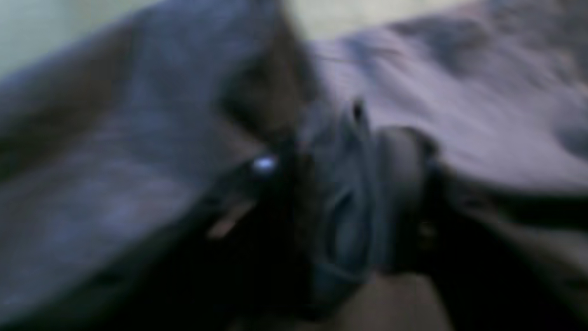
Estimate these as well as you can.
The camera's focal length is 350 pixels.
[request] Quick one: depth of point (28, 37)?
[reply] Estimated at 18.0cm.
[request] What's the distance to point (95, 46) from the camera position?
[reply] 17.3cm or so.
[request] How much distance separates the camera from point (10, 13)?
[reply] The camera is 18.3cm from point (10, 13).
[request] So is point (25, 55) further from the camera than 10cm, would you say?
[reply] Yes
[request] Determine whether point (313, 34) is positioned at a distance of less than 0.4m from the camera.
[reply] Yes
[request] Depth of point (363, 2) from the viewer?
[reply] 23.4cm from the camera.
